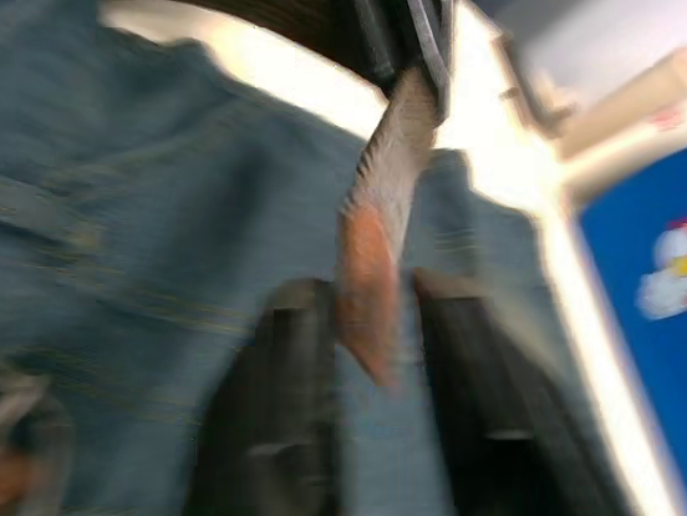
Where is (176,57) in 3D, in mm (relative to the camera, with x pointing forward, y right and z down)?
(248, -87, -104)

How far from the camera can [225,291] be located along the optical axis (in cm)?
21.8

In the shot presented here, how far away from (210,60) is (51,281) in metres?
0.163

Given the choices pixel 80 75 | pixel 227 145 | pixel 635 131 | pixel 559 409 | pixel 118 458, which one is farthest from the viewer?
pixel 635 131

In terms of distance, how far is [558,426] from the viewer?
6.1 cm

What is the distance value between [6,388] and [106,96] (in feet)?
0.405

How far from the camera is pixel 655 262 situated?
0.512 metres

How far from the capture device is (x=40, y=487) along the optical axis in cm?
13.4

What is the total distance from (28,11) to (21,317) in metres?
0.123

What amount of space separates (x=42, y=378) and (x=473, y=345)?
0.138m

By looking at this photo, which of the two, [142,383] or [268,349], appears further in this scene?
[142,383]

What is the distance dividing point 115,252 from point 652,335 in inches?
20.20

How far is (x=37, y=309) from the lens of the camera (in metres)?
0.156

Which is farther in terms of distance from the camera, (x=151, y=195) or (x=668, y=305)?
(x=668, y=305)

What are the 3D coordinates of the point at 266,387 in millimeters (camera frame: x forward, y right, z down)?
(65, -10, 17)

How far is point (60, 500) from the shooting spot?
14.1 cm

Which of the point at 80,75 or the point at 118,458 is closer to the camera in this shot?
the point at 118,458

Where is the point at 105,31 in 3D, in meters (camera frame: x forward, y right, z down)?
(0.211, -0.106, -0.101)

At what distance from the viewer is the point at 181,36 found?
0.924 ft

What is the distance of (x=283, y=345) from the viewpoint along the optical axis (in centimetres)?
7.0

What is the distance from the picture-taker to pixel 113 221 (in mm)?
186

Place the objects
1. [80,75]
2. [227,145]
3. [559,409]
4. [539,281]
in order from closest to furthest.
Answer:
[559,409]
[80,75]
[227,145]
[539,281]

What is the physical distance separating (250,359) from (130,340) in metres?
0.125
